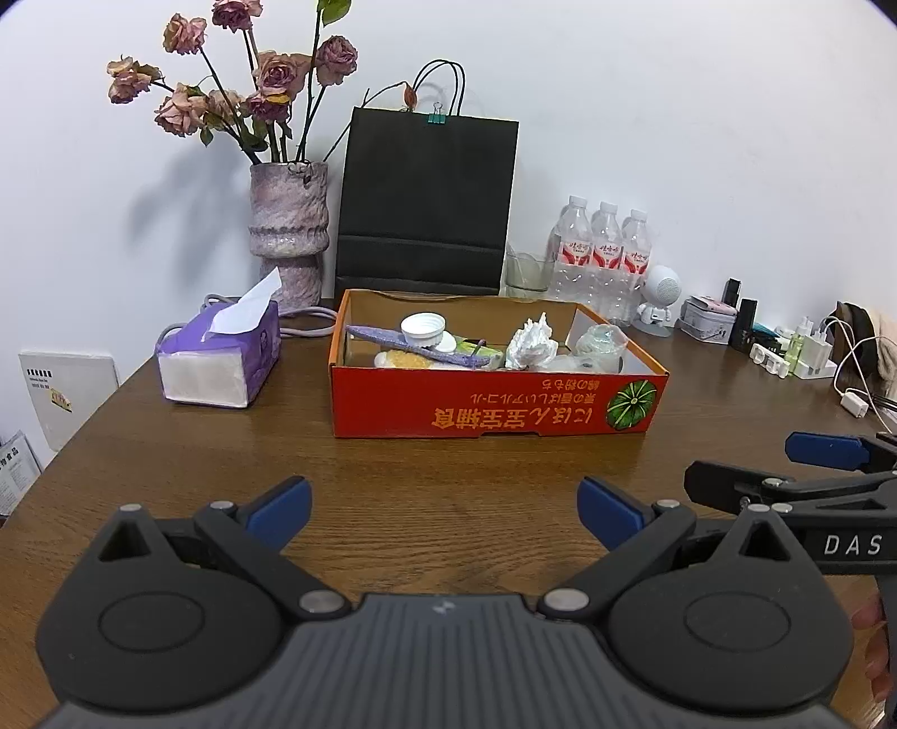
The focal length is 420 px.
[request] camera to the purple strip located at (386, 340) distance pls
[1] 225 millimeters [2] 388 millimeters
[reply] 2
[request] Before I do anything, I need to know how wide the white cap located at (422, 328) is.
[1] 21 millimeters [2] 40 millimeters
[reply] 2
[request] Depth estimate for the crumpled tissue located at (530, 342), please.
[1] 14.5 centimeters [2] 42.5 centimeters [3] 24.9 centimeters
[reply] 2
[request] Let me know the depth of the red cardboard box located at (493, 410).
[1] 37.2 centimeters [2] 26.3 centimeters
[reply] 1
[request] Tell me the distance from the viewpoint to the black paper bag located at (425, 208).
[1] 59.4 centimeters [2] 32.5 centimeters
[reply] 1
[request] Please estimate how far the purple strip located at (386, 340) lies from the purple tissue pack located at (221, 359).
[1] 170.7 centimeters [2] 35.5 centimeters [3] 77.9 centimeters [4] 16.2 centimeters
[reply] 4
